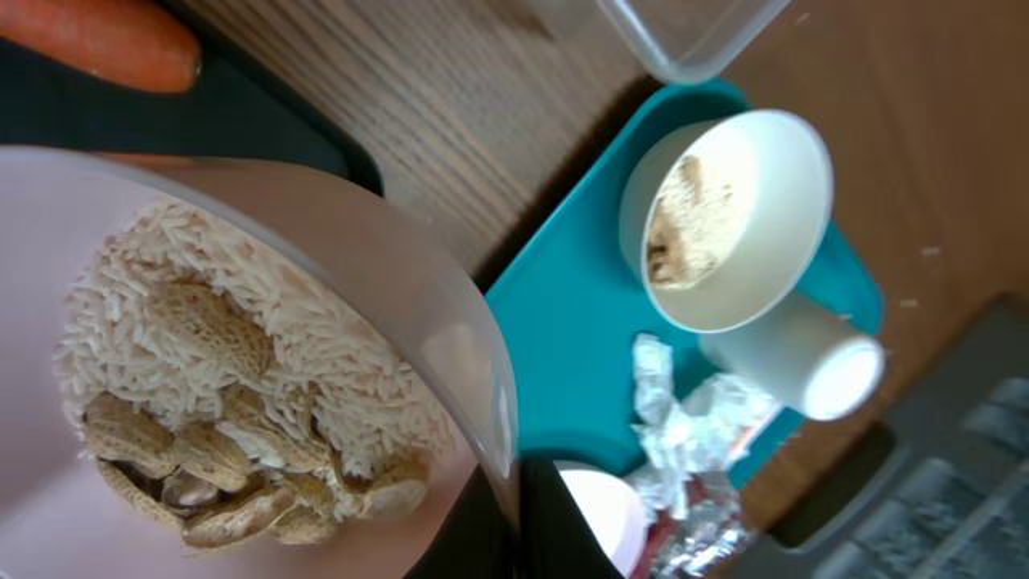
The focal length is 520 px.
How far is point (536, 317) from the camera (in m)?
0.304
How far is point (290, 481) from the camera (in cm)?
13.4
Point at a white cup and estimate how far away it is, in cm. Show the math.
Position in the image: (798, 353)
Edges: (769, 393), (819, 306)
Size in the image = √((819 − 769)² + (393 − 306)²) = 100 px
True size ≈ 6.0 cm
Depth = focal length × true size / size in the image = 520 × 6.0 / 100 = 31.2 cm
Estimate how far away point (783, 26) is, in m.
0.287
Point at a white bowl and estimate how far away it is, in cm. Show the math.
Position in the image: (762, 142)
Edges: (635, 272), (828, 156)
Size in the image = √((828 − 635)² + (272 − 156)²) = 225 px
True size ≈ 11.7 cm
Depth = focal length × true size / size in the image = 520 × 11.7 / 225 = 27.0 cm
